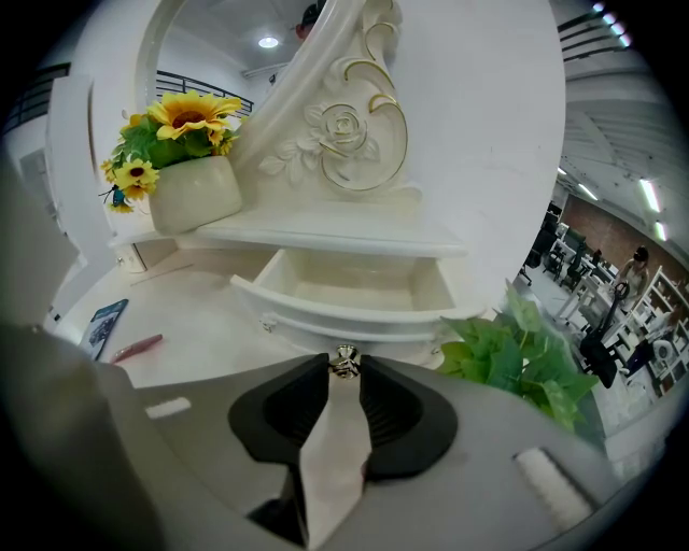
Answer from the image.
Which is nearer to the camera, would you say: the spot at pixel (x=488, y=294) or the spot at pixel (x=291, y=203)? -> the spot at pixel (x=291, y=203)
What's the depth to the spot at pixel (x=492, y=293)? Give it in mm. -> 314 millimetres
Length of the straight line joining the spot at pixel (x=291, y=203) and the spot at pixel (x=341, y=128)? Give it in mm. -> 126 millimetres
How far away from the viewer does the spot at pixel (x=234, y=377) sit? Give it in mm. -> 63 millimetres
